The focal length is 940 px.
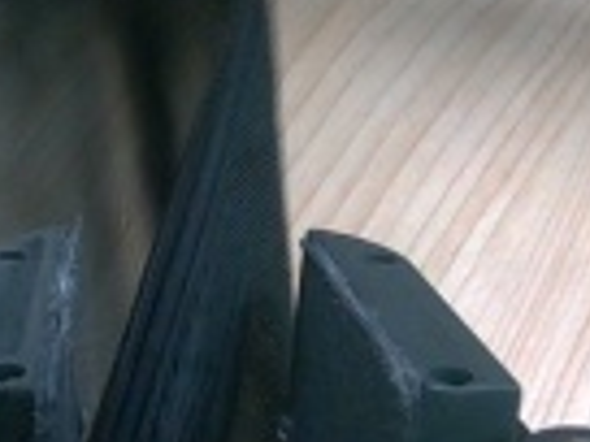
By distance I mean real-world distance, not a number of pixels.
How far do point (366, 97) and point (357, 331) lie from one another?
15.4 centimetres

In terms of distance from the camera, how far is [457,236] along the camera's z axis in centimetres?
21.4

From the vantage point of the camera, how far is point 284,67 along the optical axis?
9.34 inches

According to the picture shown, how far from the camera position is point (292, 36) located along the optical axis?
0.803 ft

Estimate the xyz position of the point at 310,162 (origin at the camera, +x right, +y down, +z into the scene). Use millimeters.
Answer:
(2, -13, 219)

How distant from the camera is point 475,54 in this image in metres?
0.253

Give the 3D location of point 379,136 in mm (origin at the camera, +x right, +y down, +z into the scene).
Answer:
(18, -19, 228)

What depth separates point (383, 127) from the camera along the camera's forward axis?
23.1cm

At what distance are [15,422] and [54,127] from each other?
0.142m

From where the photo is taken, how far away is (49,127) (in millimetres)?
206

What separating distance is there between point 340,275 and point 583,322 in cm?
12.4

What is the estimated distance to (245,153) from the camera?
0.117 metres

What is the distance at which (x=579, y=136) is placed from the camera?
240 mm

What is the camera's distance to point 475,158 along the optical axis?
230 mm

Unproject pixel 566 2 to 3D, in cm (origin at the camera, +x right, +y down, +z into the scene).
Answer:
(6.9, -5.7, 27.3)
